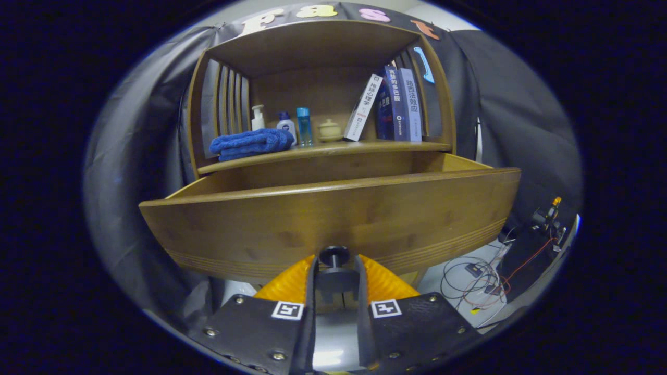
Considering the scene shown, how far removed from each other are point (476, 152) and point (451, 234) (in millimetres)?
1041

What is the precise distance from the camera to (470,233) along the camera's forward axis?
14.9 centimetres

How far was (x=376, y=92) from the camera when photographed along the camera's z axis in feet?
1.264

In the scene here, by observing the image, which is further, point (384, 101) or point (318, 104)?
point (318, 104)

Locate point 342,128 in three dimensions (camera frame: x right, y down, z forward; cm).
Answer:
(1.8, -27.6, 58.1)

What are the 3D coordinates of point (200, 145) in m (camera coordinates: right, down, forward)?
(-0.287, -0.119, 0.257)

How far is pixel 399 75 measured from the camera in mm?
326

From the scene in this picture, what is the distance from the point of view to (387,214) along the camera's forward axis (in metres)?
0.130

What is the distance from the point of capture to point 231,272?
0.146m

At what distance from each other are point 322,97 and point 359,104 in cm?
21.3

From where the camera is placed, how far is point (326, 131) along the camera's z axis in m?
0.484

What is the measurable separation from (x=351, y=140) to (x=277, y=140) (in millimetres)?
217

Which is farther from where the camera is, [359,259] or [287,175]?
[287,175]

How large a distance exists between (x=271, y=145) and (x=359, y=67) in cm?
53.2

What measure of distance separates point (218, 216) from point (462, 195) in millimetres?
223

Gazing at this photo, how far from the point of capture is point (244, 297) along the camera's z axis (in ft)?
0.201

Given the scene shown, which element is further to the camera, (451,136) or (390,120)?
(390,120)

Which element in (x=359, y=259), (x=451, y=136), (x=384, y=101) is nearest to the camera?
(x=359, y=259)

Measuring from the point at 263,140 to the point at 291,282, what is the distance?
1.016 feet

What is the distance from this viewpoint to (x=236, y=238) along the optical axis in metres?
0.130

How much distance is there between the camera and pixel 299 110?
465mm

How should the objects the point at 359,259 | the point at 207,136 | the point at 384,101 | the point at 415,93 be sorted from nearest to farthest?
the point at 359,259, the point at 415,93, the point at 384,101, the point at 207,136

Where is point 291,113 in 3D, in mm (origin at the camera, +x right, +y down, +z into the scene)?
(-169, -338, 544)
